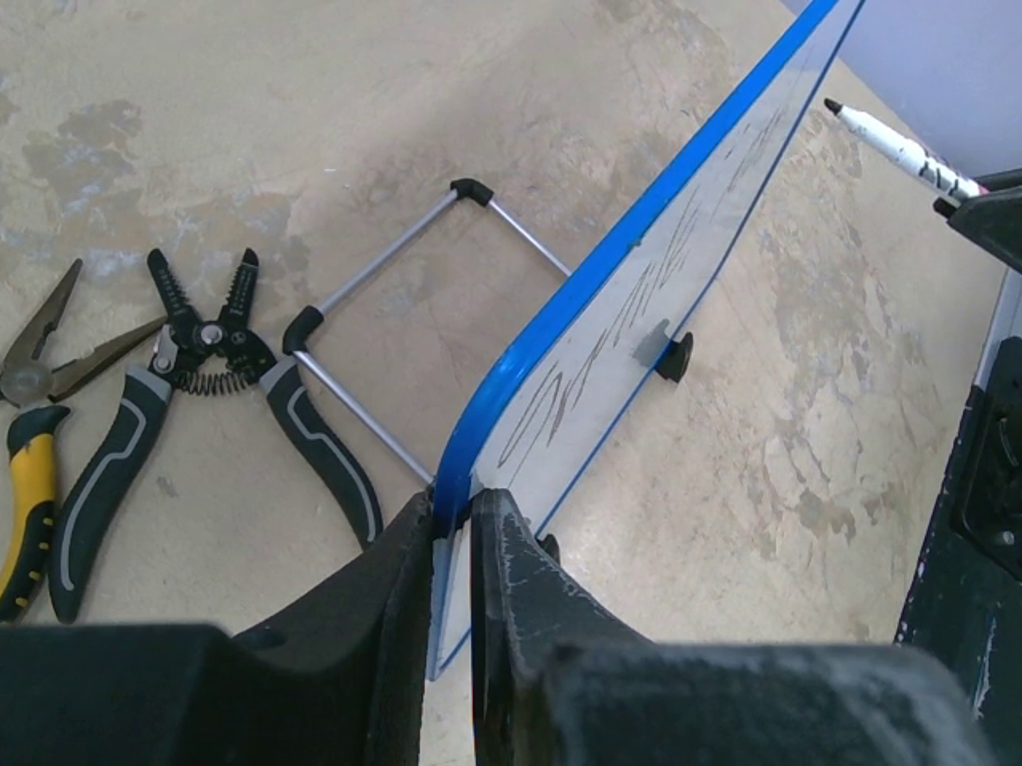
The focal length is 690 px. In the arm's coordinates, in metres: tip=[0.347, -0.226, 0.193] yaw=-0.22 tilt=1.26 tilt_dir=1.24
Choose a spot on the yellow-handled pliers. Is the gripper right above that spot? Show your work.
Yellow-handled pliers: pixel (18, 382)
Spot straight below the gripper: (464, 501)
Gap right in the picture ~ -0.138 m
Gap up in the picture ~ 0.074 m
Picture right, in the arm's axes = (cos(yaw), sin(yaw)) = (cos(-0.22), sin(-0.22)) = (0.976, -0.218)
Picture up, in the arm's axes = (-sin(yaw), cos(yaw)) = (0.218, 0.976)
Move = gap right * picture right + gap up * picture up = -0.138 * (0.976, -0.218) + 0.074 * (0.218, 0.976) = (-0.119, 0.102) m
New position = tip + move = (0.347, -0.226) + (-0.119, 0.102) = (0.228, -0.124) m
Length of the move = sqrt((-0.119)**2 + 0.102**2) = 0.157 m
Lined up (within 0.02 m)? 0.157 >= 0.02, so no
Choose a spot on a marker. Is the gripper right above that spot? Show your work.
Marker: pixel (939, 176)
Spot straight below the gripper: (464, 501)
Gap right in the picture ~ 0.182 m
Gap up in the picture ~ 0.137 m
Picture right, in the arm's axes = (cos(yaw), sin(yaw)) = (cos(-0.22), sin(-0.22)) = (0.976, -0.218)
Picture up, in the arm's axes = (-sin(yaw), cos(yaw)) = (0.218, 0.976)
Move = gap right * picture right + gap up * picture up = 0.182 * (0.976, -0.218) + 0.137 * (0.218, 0.976) = (0.207, 0.094) m
New position = tip + move = (0.347, -0.226) + (0.207, 0.094) = (0.554, -0.132) m
Length of the move = sqrt(0.207**2 + 0.094**2) = 0.227 m
Lined up (within 0.02 m)? 0.227 >= 0.02, so no
